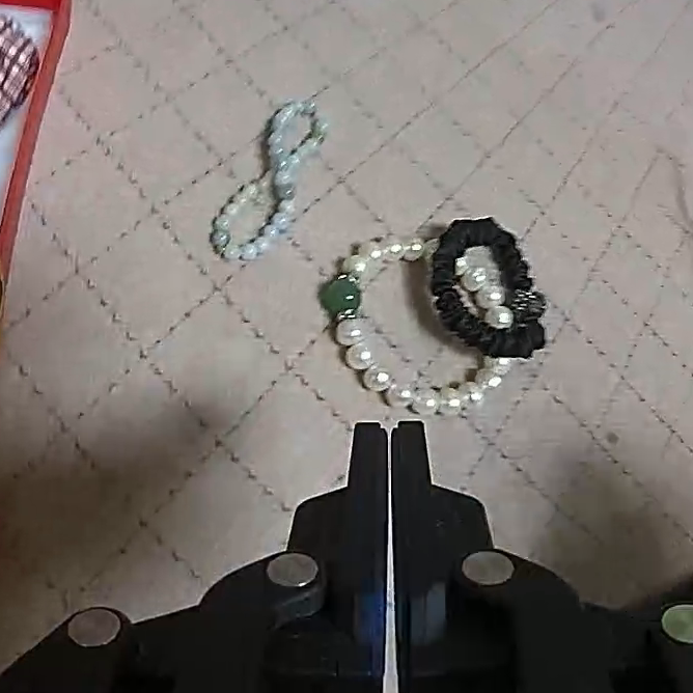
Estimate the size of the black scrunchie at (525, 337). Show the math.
Actual size ≈ 5.4 cm
Opposite edges: (450, 225), (516, 358)
Apparent size = sqrt((516 - 450)^2 + (358 - 225)^2) = 148 px
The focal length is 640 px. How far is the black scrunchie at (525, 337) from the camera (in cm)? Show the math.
Distance from the camera = focal length * actual size / apparent size = 640 * 5.4 / 148 = 23.4 cm
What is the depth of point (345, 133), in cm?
24.9
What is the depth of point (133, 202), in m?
0.20
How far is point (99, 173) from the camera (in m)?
0.20
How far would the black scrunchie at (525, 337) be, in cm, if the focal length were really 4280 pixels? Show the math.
Distance from the camera = focal length * actual size / apparent size = 4280 * 5.4 / 148 = 156.2 cm
